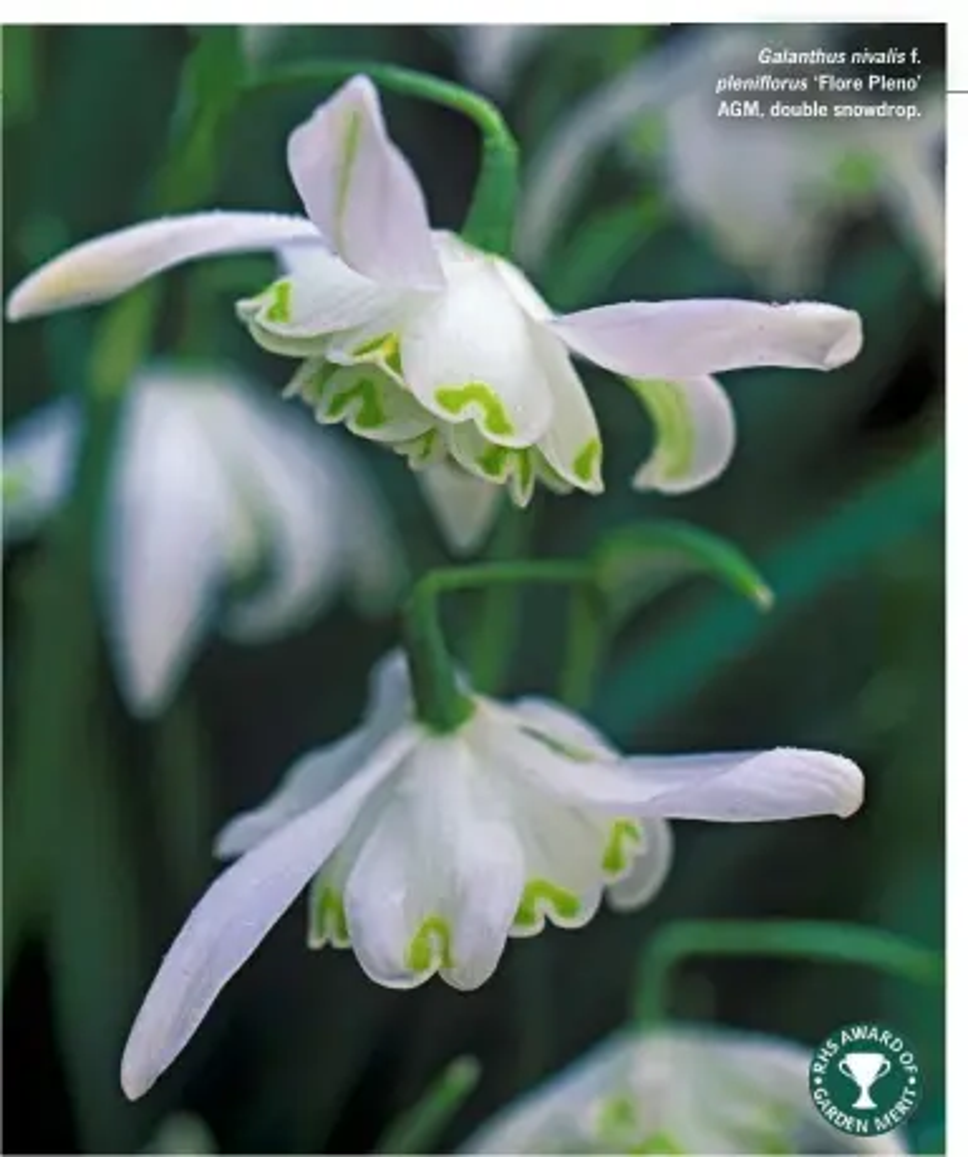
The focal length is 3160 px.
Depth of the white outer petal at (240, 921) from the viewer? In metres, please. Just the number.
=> 0.153
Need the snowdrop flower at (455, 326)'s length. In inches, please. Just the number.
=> 1.5
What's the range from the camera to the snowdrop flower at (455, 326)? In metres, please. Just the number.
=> 0.150
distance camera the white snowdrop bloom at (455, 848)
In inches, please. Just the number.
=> 6.1
